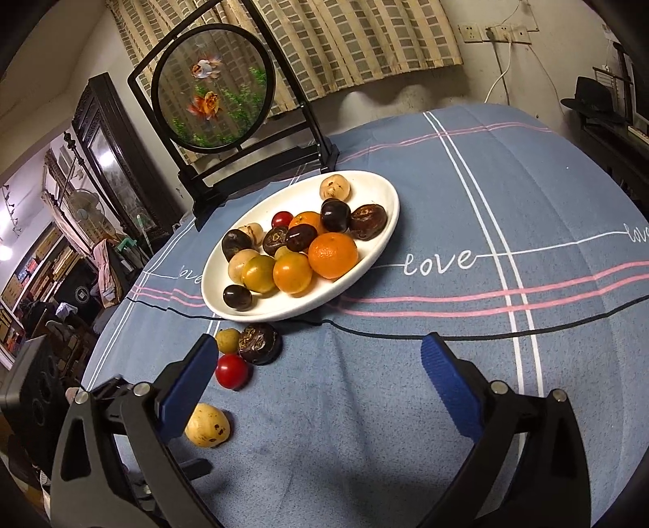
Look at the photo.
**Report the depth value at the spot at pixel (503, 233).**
Around 17.9cm

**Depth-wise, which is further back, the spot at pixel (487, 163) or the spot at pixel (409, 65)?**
The spot at pixel (409, 65)

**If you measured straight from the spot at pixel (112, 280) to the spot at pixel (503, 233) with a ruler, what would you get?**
Around 228.4cm

